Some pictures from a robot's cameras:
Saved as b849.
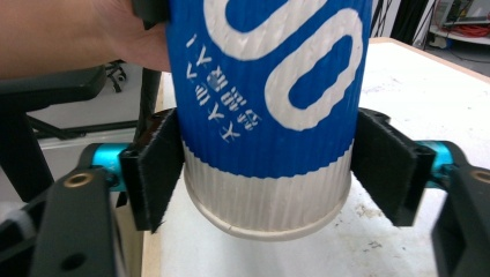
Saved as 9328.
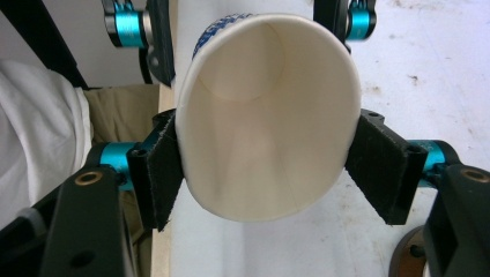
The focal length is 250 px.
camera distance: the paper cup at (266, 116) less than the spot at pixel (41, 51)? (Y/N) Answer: Y
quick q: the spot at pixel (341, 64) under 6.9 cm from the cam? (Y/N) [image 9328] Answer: N
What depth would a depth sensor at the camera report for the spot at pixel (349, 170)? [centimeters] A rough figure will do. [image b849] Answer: Seen from the camera, the spot at pixel (349, 170) lies at a depth of 10 cm.
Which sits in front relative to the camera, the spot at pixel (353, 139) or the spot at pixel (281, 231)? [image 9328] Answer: Comparing the spot at pixel (353, 139) and the spot at pixel (281, 231), the smaller distance from the camera belongs to the spot at pixel (353, 139).
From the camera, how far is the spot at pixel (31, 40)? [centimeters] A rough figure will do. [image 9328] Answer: The spot at pixel (31, 40) lies at roughly 39 cm from the camera.
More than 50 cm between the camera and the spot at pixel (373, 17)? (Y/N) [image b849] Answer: Y
